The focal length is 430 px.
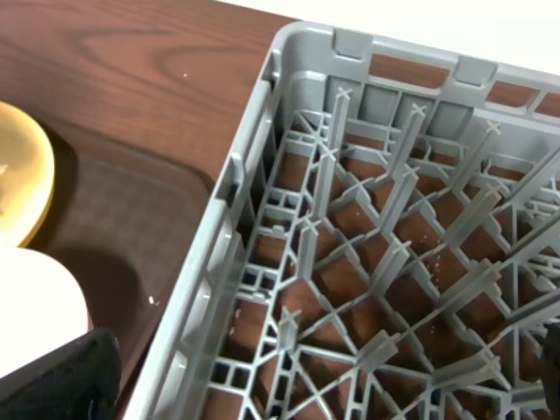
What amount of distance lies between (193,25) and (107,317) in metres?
0.315

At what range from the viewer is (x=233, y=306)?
0.302 m

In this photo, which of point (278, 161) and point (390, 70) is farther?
point (278, 161)

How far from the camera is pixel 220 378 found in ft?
0.931

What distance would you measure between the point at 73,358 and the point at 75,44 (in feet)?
1.454

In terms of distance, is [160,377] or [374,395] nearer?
[160,377]

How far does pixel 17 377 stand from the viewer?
76 millimetres

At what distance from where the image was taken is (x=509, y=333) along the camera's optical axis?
289mm

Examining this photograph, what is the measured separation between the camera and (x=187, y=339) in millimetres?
238

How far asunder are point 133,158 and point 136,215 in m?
0.055

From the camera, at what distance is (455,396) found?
0.894 ft

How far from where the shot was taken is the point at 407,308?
306mm

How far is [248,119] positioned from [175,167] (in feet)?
0.392

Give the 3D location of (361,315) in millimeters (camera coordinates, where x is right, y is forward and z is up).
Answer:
(59, 302, -75)

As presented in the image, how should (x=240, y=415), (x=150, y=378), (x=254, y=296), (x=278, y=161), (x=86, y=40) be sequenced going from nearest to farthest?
(x=150, y=378) → (x=240, y=415) → (x=254, y=296) → (x=278, y=161) → (x=86, y=40)

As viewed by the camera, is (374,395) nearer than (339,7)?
Yes

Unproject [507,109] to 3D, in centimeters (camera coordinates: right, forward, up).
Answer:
(18.5, 33.0, 8.2)

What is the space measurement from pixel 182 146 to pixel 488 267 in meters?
0.268

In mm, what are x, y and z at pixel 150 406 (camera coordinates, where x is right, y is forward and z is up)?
(-57, 197, -88)

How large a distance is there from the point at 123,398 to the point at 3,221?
0.166 metres

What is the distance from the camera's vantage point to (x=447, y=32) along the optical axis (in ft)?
1.424

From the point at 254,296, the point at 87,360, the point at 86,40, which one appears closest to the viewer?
the point at 87,360

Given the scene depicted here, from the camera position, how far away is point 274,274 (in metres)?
0.312
